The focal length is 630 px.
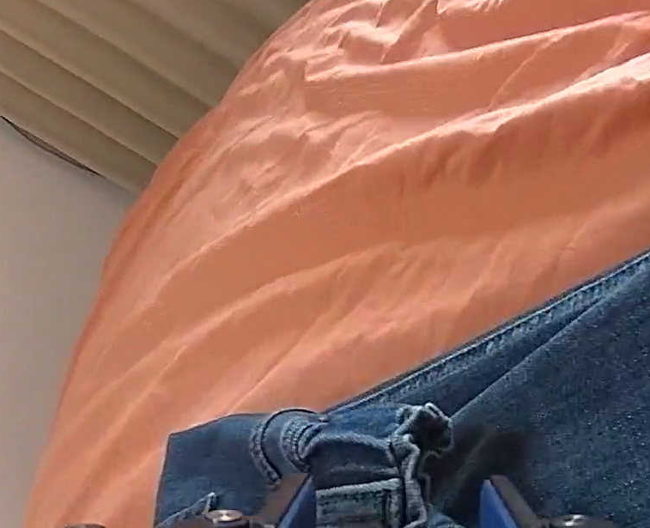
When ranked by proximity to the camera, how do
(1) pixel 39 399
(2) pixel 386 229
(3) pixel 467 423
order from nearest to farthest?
1. (3) pixel 467 423
2. (2) pixel 386 229
3. (1) pixel 39 399

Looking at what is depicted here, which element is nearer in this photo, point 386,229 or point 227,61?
point 386,229

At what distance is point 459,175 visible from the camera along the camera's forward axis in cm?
31.3

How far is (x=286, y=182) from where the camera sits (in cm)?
55.4

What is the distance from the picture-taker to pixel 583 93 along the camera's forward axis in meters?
0.251

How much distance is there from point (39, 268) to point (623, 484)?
1.670 metres

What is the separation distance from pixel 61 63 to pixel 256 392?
158.4 centimetres

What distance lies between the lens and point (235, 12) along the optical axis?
59.81 inches

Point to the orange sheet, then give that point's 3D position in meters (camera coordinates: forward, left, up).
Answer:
[537,59], at (0.313, -0.109, 0.110)

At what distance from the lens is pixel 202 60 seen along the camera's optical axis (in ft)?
5.323

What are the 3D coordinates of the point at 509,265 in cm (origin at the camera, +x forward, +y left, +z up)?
(26.3, -7.8, 0.0)

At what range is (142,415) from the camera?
0.532 m

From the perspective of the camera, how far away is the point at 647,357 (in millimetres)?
176

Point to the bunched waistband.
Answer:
(360, 489)

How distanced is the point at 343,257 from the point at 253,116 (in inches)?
17.73

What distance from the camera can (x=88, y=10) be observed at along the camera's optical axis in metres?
1.536

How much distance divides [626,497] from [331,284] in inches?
9.29

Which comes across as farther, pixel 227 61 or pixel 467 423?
pixel 227 61

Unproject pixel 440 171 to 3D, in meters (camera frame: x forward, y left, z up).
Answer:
(0.327, -0.059, 0.049)
